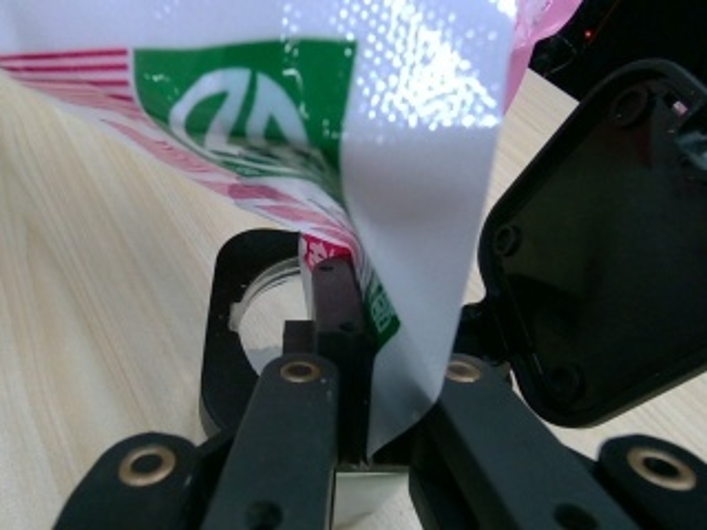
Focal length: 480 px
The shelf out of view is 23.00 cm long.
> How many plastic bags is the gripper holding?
The gripper is holding one plastic bag.
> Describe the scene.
A black gripper holds a shiny plastic bag with white, pink and green printing. Behind it, a black-rimmed container with an open black lid sits on a light wood-grain table.
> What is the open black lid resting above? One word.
Table
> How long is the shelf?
The shelf is 23.00 cm long.
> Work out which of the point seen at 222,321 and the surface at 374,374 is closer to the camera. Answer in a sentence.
That would be the surface at 374,374.
